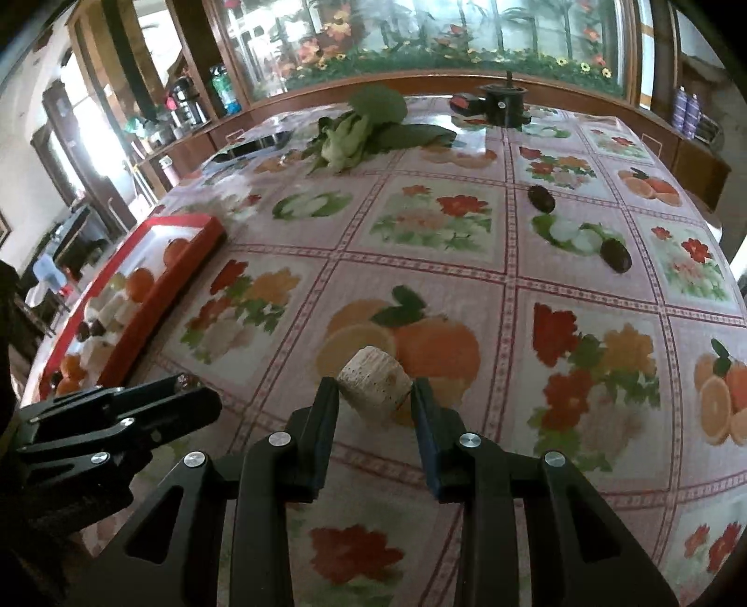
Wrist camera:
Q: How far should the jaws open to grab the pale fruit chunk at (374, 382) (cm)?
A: Around 2.7 centimetres.
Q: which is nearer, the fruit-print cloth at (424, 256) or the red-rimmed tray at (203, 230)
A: The fruit-print cloth.
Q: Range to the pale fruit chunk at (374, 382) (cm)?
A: Around 10.8 centimetres.
